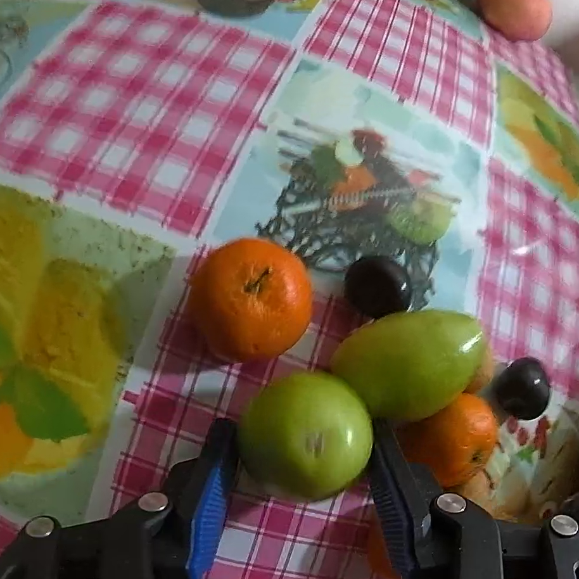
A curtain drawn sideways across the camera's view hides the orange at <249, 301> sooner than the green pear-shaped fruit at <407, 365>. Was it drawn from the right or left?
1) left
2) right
1

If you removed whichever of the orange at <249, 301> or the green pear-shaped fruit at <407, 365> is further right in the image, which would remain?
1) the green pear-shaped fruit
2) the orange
2

